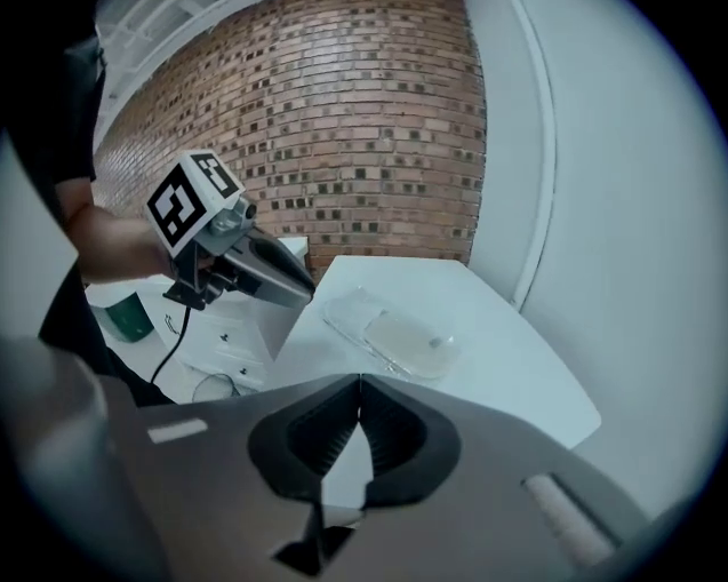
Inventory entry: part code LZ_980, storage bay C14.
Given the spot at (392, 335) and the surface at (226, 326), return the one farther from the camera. My answer is the surface at (226, 326).
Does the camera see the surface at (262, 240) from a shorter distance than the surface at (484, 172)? Yes.
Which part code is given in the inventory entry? The part code in the entry is LZ_980.
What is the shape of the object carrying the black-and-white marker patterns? It is shaped like a cube.
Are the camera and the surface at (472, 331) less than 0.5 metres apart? Yes.
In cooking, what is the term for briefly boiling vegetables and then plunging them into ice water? Blanching
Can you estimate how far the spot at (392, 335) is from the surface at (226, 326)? Around 0.591 metres, point to point.
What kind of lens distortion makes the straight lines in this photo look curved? Wide-angle fisheye distortion
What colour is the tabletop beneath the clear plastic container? White
